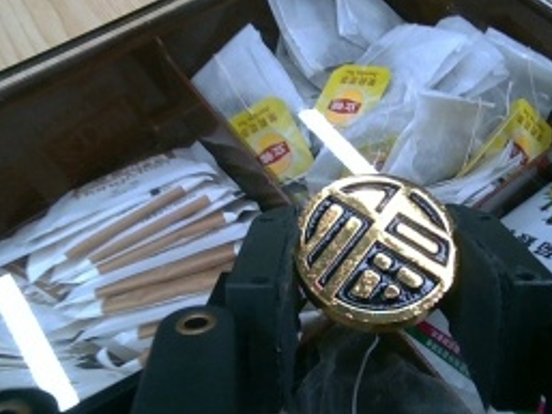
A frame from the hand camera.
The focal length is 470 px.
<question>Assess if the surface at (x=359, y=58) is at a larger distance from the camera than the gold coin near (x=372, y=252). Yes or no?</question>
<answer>Yes</answer>
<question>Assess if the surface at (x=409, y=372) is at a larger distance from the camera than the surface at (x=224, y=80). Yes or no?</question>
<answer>No</answer>
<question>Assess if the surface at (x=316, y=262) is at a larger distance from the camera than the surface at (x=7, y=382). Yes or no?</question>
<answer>No</answer>
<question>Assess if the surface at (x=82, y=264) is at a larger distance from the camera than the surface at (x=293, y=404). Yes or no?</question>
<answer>Yes</answer>
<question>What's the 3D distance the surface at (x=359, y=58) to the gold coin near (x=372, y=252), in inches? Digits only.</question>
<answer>4.9</answer>
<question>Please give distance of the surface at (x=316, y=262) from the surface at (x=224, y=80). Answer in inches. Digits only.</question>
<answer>4.8</answer>
